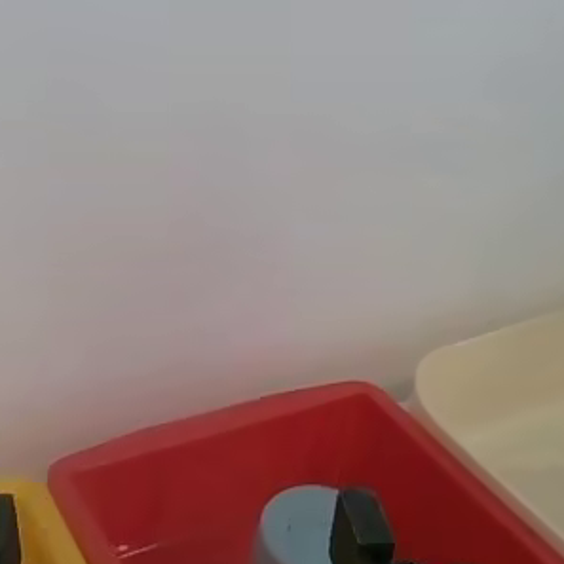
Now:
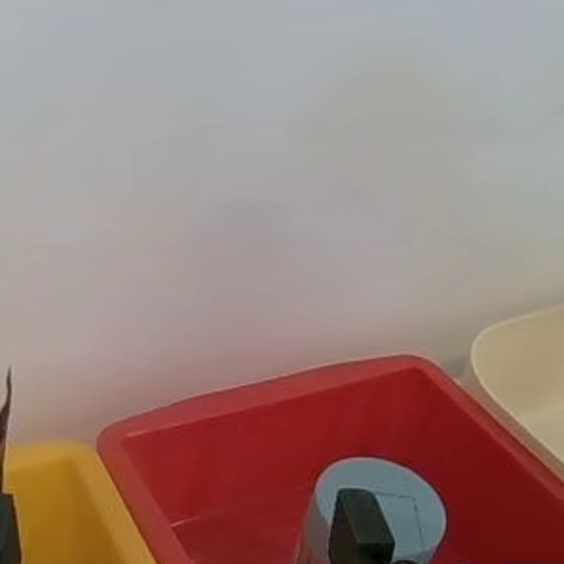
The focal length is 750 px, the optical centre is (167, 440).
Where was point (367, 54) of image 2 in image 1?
[301, 93]
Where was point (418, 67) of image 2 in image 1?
[352, 106]
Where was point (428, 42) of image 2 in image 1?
[360, 82]
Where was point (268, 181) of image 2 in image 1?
[209, 216]
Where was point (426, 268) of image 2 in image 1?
[368, 297]
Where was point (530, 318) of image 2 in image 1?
[470, 344]
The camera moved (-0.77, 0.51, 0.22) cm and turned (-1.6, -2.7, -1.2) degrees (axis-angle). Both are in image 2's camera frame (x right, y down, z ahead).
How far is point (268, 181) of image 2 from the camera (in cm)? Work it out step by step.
Match in image 1: (209, 216)
Lens distortion: small
Without the rotation = (209, 216) rotated by (1.6, 2.7, 1.2) degrees = (250, 193)
Shift in x = 250 - 268 = -18 px
Pixels from centre = 250 - 167 = 83 px
Depth = (focal length * move right - pixels from centre * move ahead) / shift = (750 * (-0.77) - 83 * 0.22) / (-18) = (-577.5 - 18.26) / (-18) = -595.76 / (-18) = 33.1 cm
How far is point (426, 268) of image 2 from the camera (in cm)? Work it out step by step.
Match in image 1: (368, 297)
Lens distortion: small
Without the rotation = (368, 297) rotated by (1.6, 2.7, 1.2) degrees = (411, 278)
Shift in x = 411 - 426 = -15 px
Pixels from centre = 411 - 167 = 244 px
Depth = (focal length * move right - pixels from centre * move ahead) / shift = (750 * (-0.77) - 244 * 0.22) / (-15) = (-577.5 - 53.68) / (-15) = -631.18 / (-15) = 42.1 cm
